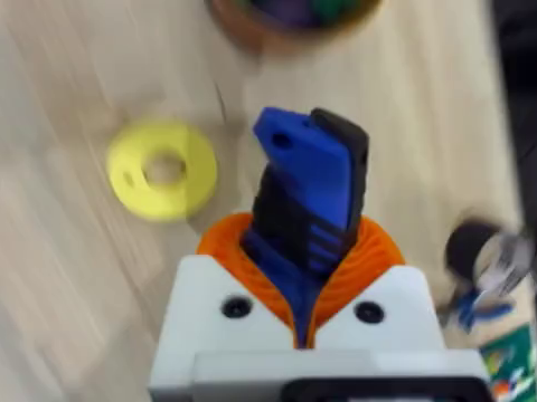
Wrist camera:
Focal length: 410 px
the yellow round disc grip opening ... 3 inches.
depth to the yellow round disc ... 14 inches.
